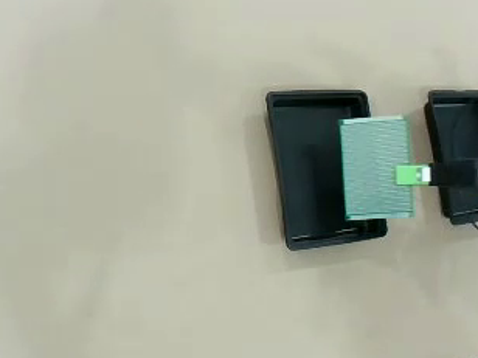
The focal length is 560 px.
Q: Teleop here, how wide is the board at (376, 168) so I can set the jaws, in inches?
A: about 2.6 in
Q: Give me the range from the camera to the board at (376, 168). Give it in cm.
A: about 63.7 cm
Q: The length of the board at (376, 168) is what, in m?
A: about 0.117 m
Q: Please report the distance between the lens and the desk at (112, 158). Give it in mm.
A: about 598 mm
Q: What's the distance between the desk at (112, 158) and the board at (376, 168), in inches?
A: about 11.8 in
